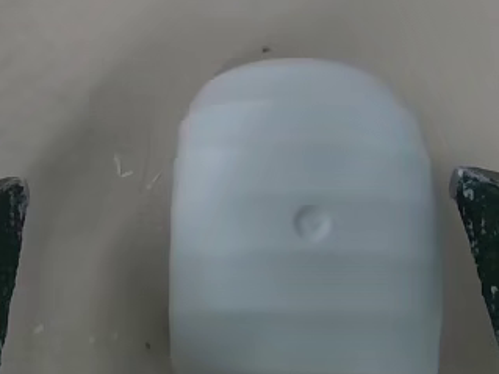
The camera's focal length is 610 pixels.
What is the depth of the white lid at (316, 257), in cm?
9.1
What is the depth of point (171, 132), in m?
0.11
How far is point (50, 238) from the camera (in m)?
0.10
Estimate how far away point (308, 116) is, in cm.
9.2
